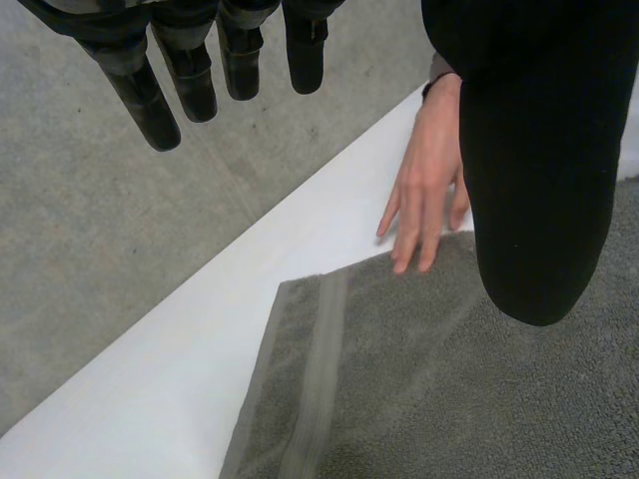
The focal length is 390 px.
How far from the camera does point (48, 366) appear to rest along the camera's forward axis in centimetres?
60.9

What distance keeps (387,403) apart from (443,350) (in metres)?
0.07

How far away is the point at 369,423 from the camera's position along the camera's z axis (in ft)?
1.09

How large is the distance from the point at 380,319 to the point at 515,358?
5.54 inches

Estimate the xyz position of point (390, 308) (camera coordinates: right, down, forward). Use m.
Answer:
(0.077, 0.072, 0.427)

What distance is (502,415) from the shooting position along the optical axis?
28.7 cm

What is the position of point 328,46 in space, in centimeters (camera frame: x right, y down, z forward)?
(1.8, -41.0, 81.2)

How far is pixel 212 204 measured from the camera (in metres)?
0.72

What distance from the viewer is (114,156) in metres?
0.61

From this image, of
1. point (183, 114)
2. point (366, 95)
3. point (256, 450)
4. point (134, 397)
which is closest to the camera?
point (256, 450)

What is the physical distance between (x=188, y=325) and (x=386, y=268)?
12.34 inches

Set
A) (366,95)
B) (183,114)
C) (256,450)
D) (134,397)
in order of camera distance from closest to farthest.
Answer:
(256,450) → (134,397) → (183,114) → (366,95)

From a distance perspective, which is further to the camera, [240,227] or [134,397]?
[240,227]

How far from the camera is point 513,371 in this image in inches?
12.21

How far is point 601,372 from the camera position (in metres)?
0.28

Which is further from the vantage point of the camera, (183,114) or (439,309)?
(183,114)

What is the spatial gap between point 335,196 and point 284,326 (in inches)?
12.05

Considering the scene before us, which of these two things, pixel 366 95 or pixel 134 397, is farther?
pixel 366 95

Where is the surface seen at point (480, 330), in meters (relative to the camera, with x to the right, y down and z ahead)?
(0.145, 0.080, 0.353)

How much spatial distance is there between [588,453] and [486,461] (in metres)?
0.06

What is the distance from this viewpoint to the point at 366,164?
763 millimetres

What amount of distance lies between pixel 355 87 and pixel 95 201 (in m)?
0.58

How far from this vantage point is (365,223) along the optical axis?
598 millimetres
